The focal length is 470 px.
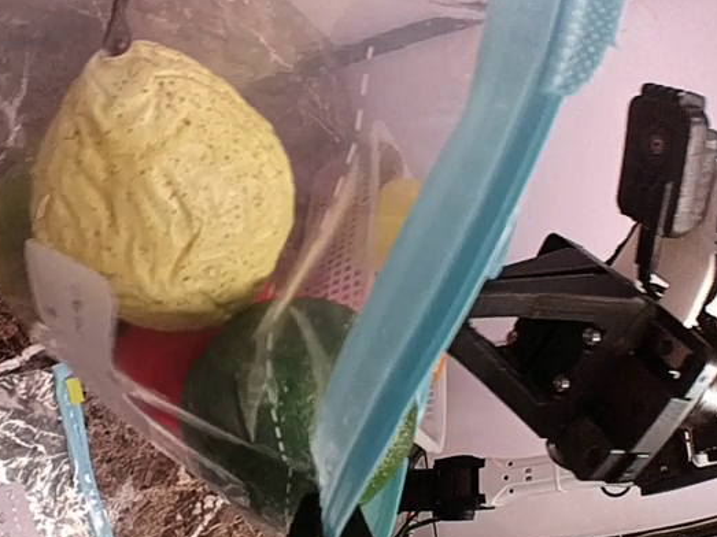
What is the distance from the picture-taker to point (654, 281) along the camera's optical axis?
17.2cm

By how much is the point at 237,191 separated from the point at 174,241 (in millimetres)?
20

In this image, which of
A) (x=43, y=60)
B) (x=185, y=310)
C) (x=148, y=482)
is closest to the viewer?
(x=185, y=310)

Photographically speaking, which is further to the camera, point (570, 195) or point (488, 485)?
point (570, 195)

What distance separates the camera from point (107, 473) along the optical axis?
0.234 m

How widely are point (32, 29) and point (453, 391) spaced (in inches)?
31.35

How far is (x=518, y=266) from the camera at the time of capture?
16.6cm

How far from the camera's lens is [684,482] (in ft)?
1.271

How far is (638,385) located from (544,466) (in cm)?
42.6

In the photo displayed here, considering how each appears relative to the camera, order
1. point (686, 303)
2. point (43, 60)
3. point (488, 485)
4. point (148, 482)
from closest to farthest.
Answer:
point (686, 303), point (43, 60), point (148, 482), point (488, 485)

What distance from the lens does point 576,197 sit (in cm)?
74.6

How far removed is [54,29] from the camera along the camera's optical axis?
231 millimetres

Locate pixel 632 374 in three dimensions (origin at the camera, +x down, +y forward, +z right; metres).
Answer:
(0.041, 0.158, 0.106)

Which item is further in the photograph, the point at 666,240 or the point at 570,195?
the point at 570,195

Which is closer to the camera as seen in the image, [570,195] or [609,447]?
[609,447]

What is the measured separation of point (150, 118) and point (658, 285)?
195mm

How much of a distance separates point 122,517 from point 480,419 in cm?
67.5

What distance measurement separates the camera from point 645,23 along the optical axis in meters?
0.690

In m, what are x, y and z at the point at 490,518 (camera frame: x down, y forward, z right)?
(0.465, 0.775, 0.254)

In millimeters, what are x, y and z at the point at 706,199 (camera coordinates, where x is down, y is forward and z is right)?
(-26, 145, 134)

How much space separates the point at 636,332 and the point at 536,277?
0.147 feet

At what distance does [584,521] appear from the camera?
27.78 inches

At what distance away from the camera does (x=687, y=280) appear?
161 mm
